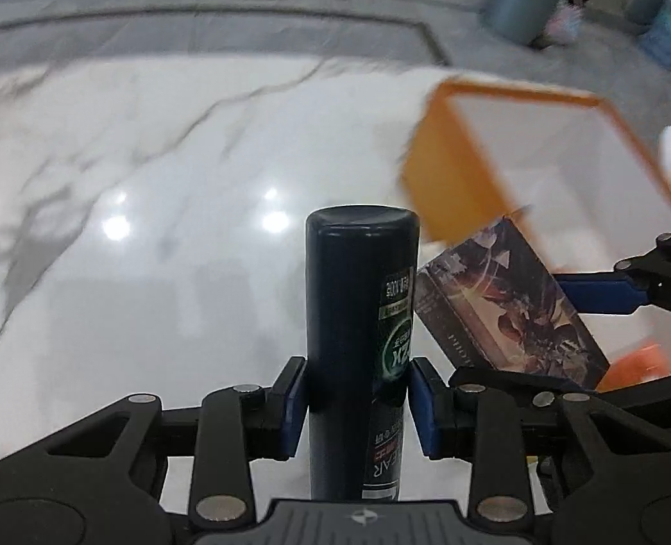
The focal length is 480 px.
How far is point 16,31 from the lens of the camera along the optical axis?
3.656 feet

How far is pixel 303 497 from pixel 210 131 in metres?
0.338

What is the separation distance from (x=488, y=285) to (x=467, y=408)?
0.069m

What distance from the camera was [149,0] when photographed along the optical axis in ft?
4.197

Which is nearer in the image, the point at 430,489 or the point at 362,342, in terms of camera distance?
the point at 362,342

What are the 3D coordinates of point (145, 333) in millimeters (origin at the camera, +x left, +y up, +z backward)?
(137, -44, -326)

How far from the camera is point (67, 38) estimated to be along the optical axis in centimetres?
112.4

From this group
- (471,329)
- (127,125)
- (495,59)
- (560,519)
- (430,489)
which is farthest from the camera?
(495,59)

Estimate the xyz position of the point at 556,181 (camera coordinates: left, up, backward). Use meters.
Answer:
(-0.252, 0.104, -0.502)

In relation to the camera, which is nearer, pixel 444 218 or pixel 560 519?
pixel 560 519

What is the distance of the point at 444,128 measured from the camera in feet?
1.185

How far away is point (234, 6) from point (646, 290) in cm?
150.7

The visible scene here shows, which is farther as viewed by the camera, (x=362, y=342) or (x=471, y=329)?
(x=471, y=329)

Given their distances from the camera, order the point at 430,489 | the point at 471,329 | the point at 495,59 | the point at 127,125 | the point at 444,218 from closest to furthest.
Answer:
1. the point at 471,329
2. the point at 430,489
3. the point at 444,218
4. the point at 127,125
5. the point at 495,59

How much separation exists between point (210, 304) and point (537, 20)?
1.698 metres

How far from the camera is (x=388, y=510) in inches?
2.42

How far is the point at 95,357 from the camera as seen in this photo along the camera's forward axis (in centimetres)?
30.7

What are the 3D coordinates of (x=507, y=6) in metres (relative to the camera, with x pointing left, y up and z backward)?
(-0.616, 0.969, -1.476)

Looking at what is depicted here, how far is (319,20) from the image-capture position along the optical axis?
1362 millimetres

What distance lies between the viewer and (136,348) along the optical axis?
317 millimetres

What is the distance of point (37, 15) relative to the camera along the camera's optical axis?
1.165 meters

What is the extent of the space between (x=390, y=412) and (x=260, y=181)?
12.86 inches

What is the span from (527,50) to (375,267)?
5.934 ft
